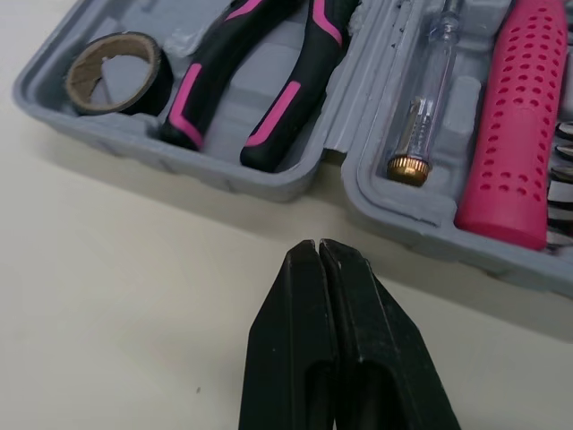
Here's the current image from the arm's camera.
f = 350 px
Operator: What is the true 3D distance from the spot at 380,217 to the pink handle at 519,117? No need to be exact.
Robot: 6 centimetres or so.
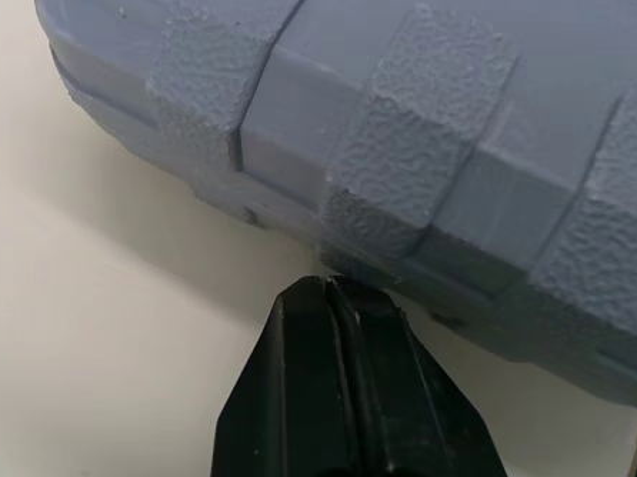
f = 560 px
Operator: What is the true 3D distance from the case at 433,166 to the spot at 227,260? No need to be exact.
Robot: 5 centimetres or so.
